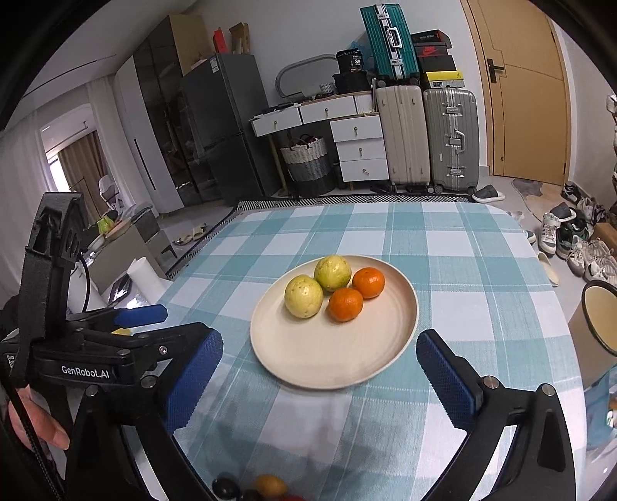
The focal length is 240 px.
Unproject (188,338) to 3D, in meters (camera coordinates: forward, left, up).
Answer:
(0.124, 0.080, -0.044)

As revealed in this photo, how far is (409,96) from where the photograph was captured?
1072 mm

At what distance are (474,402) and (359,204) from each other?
0.49m

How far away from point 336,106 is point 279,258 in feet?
4.49

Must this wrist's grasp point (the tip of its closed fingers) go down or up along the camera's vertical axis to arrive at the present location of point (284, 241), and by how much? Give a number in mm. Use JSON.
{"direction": "up", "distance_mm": 86}

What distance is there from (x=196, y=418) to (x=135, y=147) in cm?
335.4

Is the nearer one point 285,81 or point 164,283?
point 164,283

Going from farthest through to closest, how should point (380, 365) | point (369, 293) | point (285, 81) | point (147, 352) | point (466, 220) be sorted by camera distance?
point (285, 81) > point (466, 220) > point (369, 293) > point (380, 365) > point (147, 352)

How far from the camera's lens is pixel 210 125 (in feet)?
5.23

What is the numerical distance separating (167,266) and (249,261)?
1435 millimetres

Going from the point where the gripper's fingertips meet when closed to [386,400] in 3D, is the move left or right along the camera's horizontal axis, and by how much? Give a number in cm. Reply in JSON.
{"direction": "right", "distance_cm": 6.1}

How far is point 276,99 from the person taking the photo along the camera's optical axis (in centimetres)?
173.3

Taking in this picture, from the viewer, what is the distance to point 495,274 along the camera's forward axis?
26.5 cm

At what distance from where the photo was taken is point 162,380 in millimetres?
65

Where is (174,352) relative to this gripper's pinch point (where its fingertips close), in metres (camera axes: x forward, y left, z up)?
(-0.017, 0.086, -0.013)

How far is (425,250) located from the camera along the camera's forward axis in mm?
340

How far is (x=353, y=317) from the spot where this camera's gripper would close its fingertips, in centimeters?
13.6

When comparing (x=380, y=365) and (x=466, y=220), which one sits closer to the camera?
(x=380, y=365)

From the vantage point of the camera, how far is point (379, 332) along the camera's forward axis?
24.8 cm

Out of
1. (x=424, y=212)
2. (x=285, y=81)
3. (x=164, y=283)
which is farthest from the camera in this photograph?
(x=285, y=81)

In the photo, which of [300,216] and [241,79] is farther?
[241,79]

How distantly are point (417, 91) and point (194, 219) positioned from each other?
2205 mm

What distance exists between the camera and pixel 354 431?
17.3cm

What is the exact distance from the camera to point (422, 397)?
0.18m

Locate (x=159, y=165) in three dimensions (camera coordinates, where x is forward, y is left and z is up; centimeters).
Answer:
(216.8, 193.0, 121.7)

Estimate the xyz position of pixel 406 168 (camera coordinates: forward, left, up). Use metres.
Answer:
(1.406, -0.574, 0.659)

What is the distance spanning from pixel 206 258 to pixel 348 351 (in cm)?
39.0
